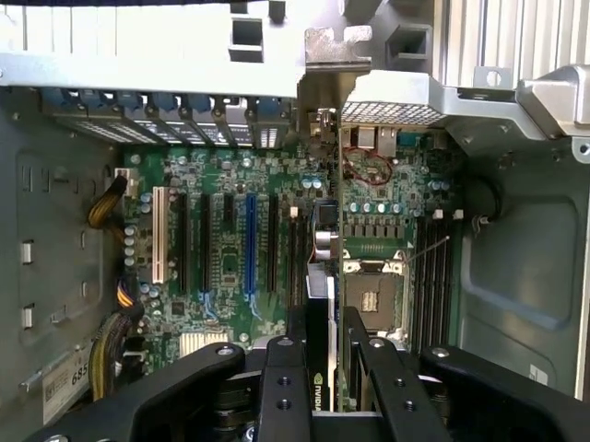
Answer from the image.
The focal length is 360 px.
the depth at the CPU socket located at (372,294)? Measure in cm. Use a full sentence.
From the viewpoint of this photo, the CPU socket located at (372,294) is 35.2 centimetres away.
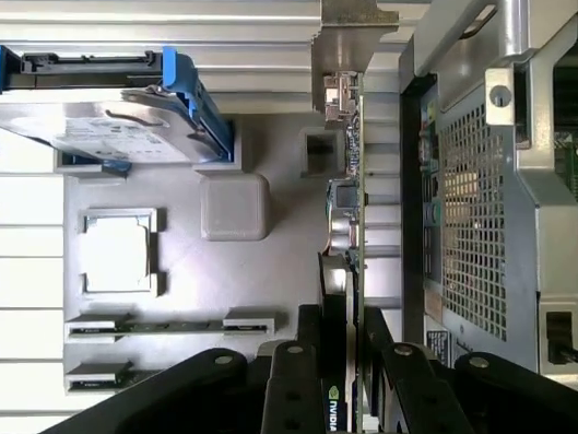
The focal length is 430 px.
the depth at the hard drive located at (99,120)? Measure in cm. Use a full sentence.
From the viewpoint of this photo, the hard drive located at (99,120) is 21.0 centimetres away.
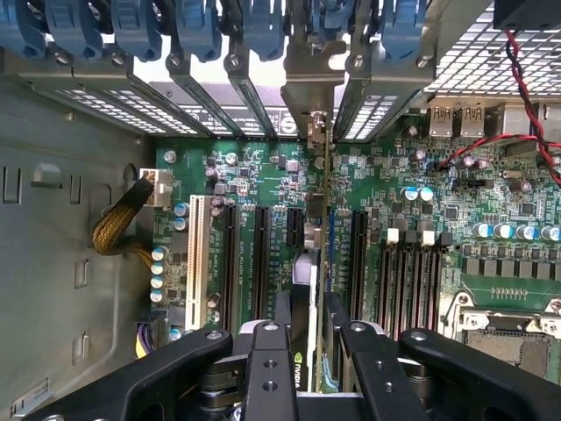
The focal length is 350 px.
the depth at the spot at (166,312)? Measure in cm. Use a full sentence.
From the viewpoint of this photo, the spot at (166,312) is 23.1 centimetres away.
